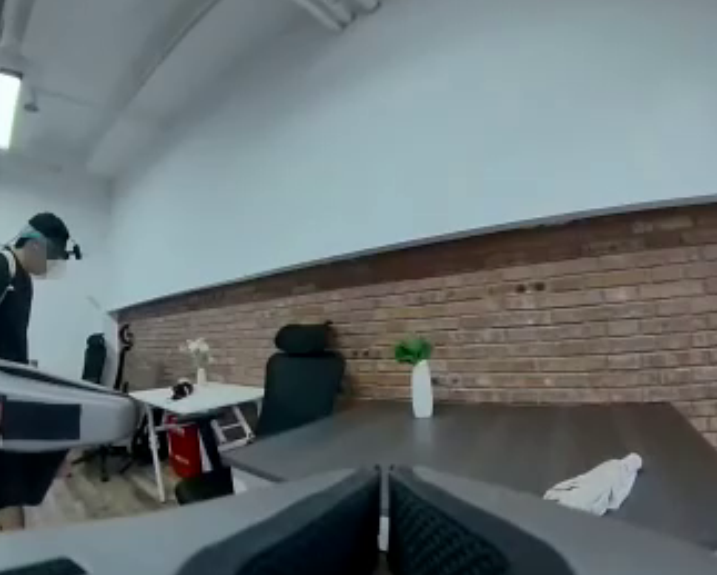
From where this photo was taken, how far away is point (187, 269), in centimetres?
245.9 cm
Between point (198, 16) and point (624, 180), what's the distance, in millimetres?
2692 mm
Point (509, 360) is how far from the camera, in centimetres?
120.4 cm
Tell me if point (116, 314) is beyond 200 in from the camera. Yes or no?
No
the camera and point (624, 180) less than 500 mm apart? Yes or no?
No
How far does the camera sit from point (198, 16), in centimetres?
187.9 cm
